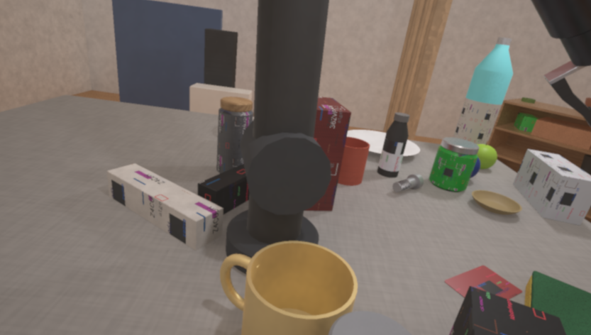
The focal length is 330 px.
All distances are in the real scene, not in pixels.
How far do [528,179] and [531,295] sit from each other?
41.2 centimetres

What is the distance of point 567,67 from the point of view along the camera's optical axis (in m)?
0.44

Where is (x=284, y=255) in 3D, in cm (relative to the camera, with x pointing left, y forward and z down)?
(1.1, 31.0, 8.2)

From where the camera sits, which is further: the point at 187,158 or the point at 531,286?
the point at 187,158

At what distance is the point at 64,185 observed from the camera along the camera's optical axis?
51.2 cm

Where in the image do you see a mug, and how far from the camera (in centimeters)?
[291, 290], 33.0 centimeters

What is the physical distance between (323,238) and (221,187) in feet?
0.53

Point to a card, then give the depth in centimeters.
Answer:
(483, 282), 42.3 centimeters

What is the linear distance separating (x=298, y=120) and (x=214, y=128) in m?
0.58

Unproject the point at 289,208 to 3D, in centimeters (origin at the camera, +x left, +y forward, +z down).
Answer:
(0.7, 35.0, 4.3)

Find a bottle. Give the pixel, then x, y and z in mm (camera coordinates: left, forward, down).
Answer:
[485, 95], at (-480, 836, -182)

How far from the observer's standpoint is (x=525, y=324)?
0.851ft

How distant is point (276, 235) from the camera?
378mm

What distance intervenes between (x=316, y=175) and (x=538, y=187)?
559 millimetres

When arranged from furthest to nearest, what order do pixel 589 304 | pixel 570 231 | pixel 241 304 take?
pixel 570 231, pixel 589 304, pixel 241 304

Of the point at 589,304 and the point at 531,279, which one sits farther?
the point at 531,279

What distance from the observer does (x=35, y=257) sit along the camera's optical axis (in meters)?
0.36

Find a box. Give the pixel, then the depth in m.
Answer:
(555, 187), 0.602 m

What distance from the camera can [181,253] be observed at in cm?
40.1

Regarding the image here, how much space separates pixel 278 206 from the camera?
0.35 metres

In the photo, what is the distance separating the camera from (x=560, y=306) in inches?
14.09
